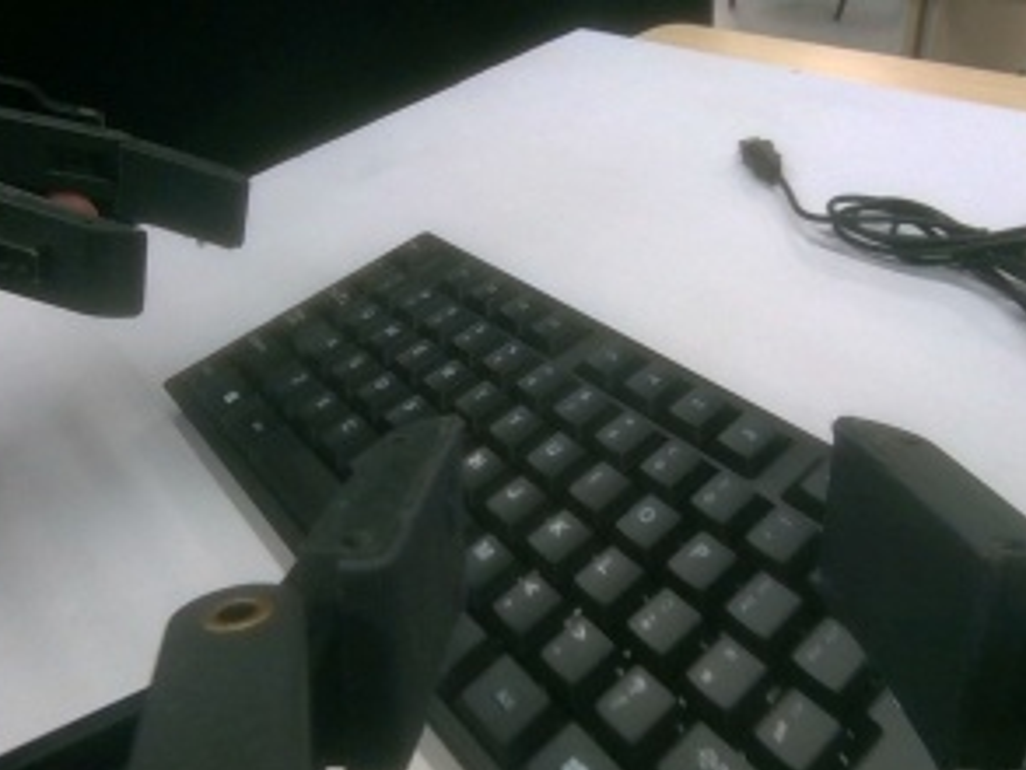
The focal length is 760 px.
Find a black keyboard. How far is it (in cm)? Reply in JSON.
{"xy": [663, 708], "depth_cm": 16.5}
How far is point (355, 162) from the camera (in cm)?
45.8
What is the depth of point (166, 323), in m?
0.352
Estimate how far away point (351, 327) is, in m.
0.292
